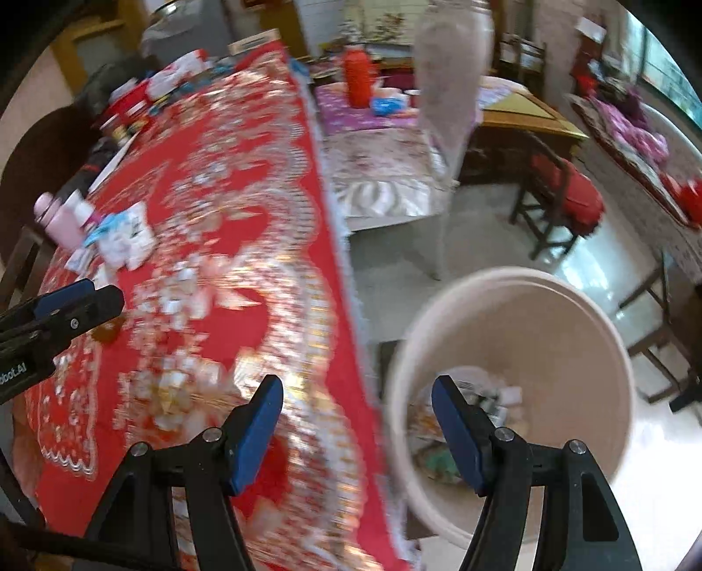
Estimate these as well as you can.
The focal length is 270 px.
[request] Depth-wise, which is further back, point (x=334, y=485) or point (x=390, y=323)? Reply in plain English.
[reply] Of point (x=334, y=485) and point (x=390, y=323), the one sitting further away is point (x=390, y=323).
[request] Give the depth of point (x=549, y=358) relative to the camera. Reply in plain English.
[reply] The z-distance from the camera to point (x=549, y=358) is 0.291 meters.
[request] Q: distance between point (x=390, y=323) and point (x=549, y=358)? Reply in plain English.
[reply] Taking depth into account, point (x=390, y=323) and point (x=549, y=358) are 0.773 meters apart.
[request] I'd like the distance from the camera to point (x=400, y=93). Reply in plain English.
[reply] In this image, the depth of point (x=400, y=93) is roughly 0.986 meters.
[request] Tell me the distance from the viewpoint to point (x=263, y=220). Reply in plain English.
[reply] From where the picture was taken, point (x=263, y=220) is about 0.246 meters away.
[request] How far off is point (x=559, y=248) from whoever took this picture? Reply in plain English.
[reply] Point (x=559, y=248) is at a depth of 1.088 meters.
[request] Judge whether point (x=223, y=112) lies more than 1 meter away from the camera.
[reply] No
